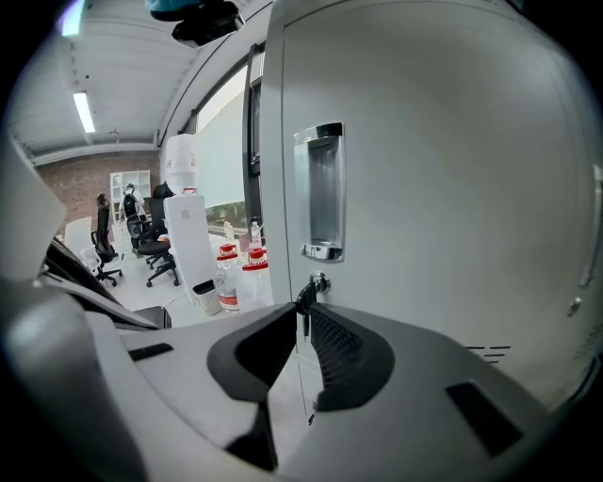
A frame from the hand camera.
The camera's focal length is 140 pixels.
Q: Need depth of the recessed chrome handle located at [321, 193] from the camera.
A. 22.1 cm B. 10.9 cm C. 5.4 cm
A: B. 10.9 cm
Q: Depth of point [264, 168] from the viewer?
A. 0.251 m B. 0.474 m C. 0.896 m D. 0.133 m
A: D. 0.133 m
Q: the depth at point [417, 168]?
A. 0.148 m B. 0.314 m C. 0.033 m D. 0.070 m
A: D. 0.070 m
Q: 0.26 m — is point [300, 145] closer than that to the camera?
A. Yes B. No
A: A. Yes
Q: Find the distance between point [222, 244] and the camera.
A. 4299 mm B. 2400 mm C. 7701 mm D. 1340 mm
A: D. 1340 mm
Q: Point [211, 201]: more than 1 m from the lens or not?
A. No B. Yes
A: B. Yes
